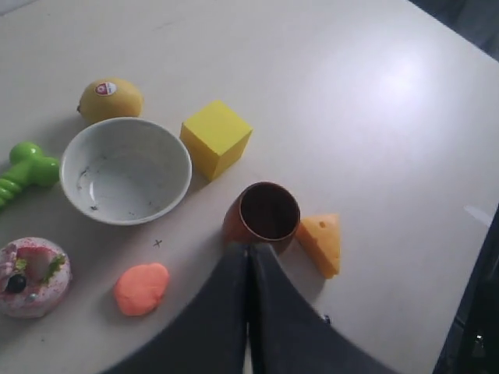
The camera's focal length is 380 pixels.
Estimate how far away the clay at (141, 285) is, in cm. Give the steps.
Real size ≈ 4.7 cm
Edge pixels: (134, 266), (151, 311)
Apparent size = sqrt((151 - 134)^2 + (311 - 266)^2) = 48 px
Distance from the camera = focal length * real size / apparent size = 380 * 4.7 / 48 = 37.2 cm
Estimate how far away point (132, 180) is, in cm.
44.2
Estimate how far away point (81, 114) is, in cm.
45.2
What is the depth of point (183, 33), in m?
0.60
